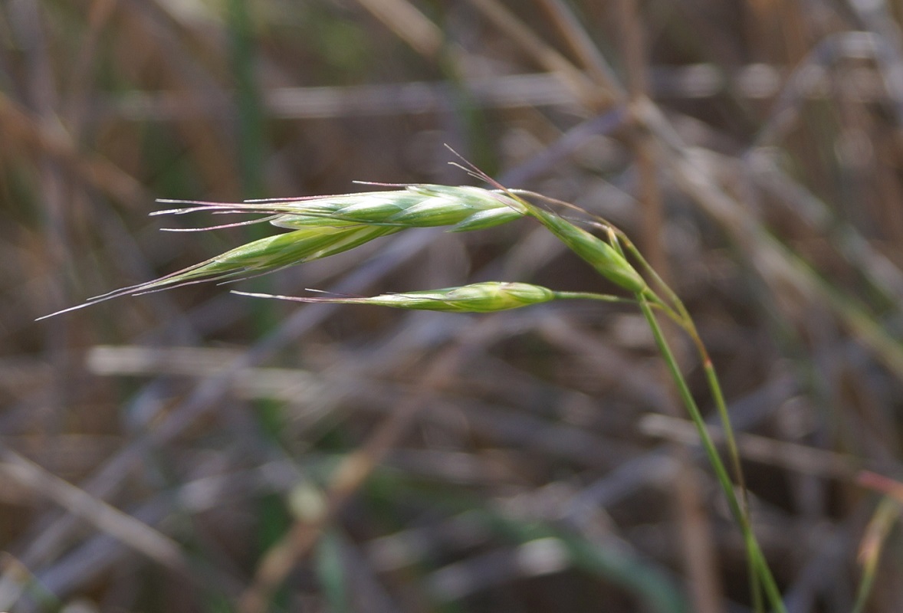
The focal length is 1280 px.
the grass spikelet at pixel (x=379, y=208) distance to camera: 9.0 centimeters
the spot at (x=473, y=202) depth: 9.3 centimeters
the pale green seed at pixel (x=450, y=297) distance to camera: 9.1 centimeters
depth at the spot at (x=405, y=195): 9.1 centimeters
3D distance between the pale green seed at pixel (x=450, y=297) and the spot at (x=405, y=195): 0.8 centimeters
dist the grass spikelet at pixel (x=379, y=208) to the spot at (x=390, y=216): 0.1 centimeters
the spot at (x=390, y=216) distance to camera: 9.0 centimeters
depth at the spot at (x=469, y=301): 9.2 centimeters
